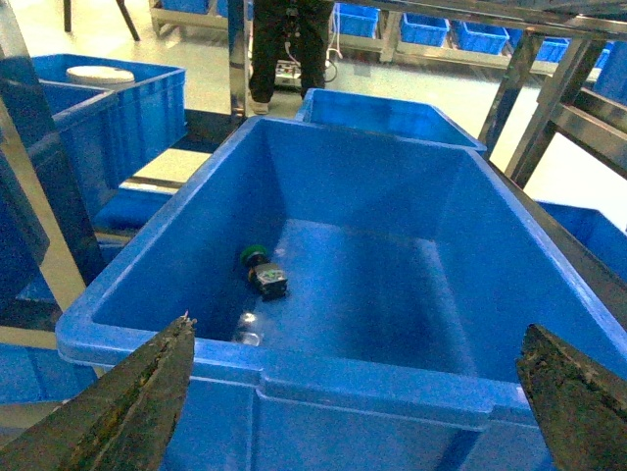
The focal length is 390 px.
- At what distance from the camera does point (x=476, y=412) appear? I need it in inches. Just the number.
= 7.6
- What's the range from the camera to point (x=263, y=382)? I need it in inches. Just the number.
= 7.6
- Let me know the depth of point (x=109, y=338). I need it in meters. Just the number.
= 0.205
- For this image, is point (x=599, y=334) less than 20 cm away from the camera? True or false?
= False.
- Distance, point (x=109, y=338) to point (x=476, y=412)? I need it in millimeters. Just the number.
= 193
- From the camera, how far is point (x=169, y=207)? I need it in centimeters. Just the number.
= 33.0
